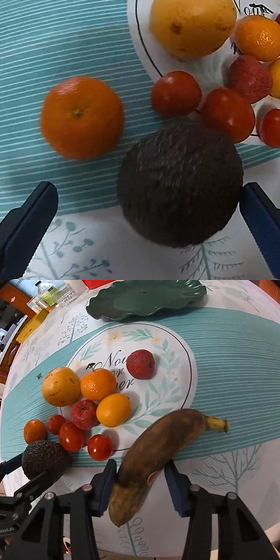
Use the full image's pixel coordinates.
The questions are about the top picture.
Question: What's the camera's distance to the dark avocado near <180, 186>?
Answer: ~8.6 centimeters.

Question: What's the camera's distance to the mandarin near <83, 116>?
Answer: ~10.9 centimeters.

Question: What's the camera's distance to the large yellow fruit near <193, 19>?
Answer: ~11.8 centimeters.

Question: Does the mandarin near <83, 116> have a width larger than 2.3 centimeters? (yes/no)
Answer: Yes.

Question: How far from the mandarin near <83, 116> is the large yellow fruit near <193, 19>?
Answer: ~7.8 centimeters.

